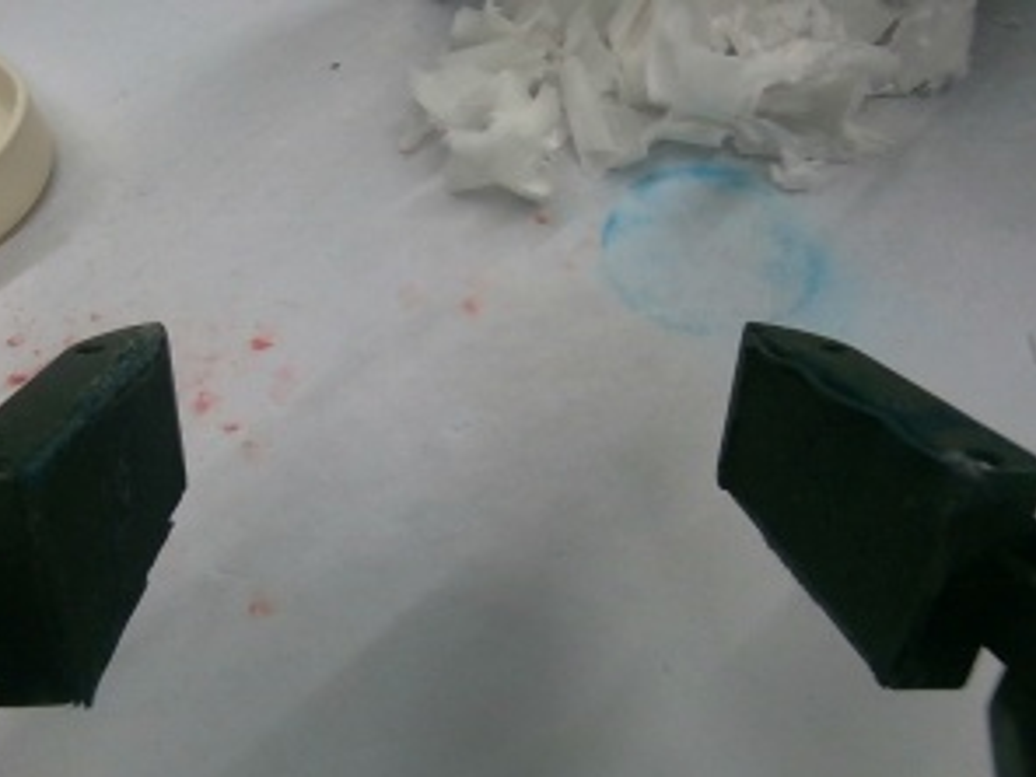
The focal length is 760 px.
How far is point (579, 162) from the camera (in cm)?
18.0
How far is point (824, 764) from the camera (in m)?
0.111
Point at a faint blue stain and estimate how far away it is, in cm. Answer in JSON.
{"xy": [715, 264], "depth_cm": 16.0}
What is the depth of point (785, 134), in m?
0.177
